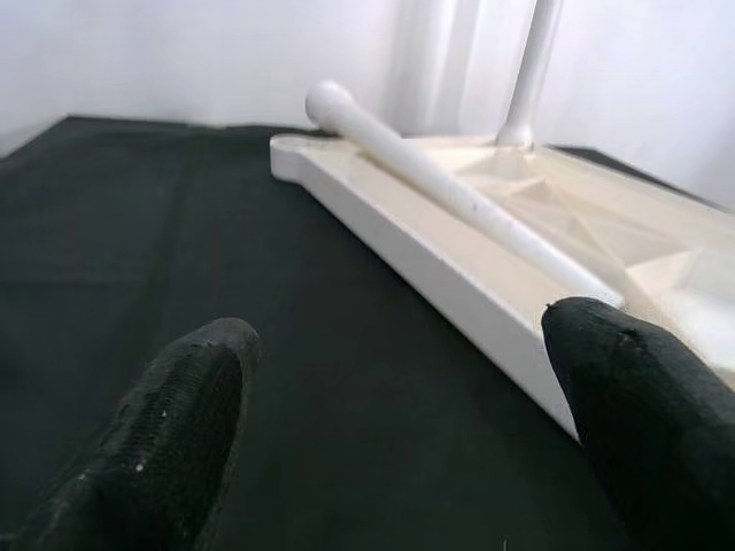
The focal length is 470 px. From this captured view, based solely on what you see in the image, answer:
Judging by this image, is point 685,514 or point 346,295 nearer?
point 685,514

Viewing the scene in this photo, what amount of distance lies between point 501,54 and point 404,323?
0.586m

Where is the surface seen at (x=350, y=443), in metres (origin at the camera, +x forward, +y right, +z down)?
(0.191, -0.008, 0.069)

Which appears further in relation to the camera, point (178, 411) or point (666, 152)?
point (666, 152)

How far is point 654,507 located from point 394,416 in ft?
0.486

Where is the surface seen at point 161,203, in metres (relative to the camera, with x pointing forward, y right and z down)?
(0.378, -0.169, -0.057)

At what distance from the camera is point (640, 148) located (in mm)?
845

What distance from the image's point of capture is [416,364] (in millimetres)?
237

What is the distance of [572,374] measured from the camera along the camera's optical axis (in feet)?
0.270

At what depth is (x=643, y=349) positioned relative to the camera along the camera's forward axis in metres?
0.070

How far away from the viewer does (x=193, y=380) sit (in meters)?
0.070

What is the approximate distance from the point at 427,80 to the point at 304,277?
1.662 feet

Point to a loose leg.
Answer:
(448,189)

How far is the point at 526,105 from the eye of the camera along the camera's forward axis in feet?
1.663

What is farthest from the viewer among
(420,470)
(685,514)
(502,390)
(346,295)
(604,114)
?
(604,114)

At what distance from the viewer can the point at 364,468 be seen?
0.181m

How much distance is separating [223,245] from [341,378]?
152 mm

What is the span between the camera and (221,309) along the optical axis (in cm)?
25.9
